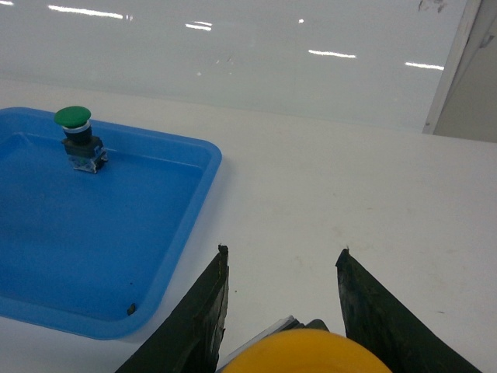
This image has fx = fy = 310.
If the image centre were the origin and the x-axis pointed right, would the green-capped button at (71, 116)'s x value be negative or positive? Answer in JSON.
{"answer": "negative"}
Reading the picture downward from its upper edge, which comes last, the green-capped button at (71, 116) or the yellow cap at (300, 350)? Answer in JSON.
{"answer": "the yellow cap"}
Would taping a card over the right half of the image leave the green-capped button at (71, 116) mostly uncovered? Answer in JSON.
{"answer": "yes"}
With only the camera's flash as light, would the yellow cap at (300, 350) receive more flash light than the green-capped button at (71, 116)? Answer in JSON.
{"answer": "yes"}
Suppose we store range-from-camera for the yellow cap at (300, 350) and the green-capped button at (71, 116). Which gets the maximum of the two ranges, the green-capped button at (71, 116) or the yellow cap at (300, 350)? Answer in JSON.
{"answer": "the green-capped button"}
